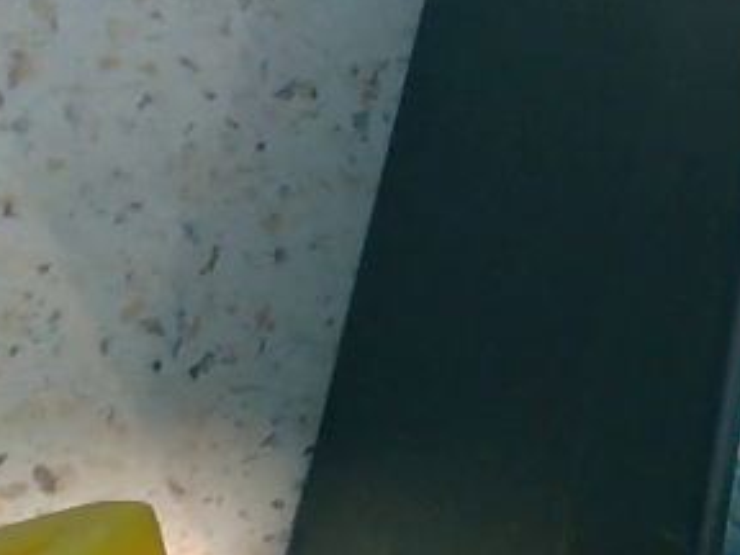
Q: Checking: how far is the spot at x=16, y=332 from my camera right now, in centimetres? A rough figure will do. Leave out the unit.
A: 13
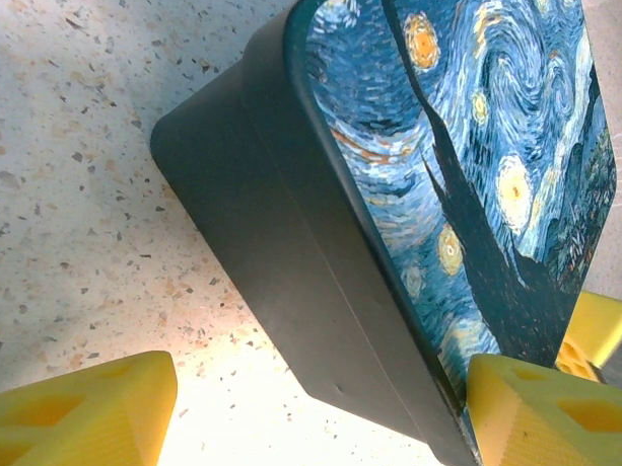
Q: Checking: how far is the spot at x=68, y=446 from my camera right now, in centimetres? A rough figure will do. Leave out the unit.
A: 6
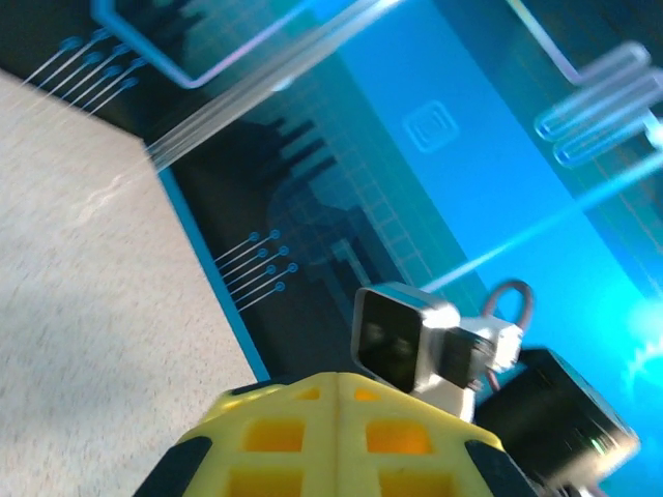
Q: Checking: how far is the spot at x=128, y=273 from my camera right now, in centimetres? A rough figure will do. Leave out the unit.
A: 53
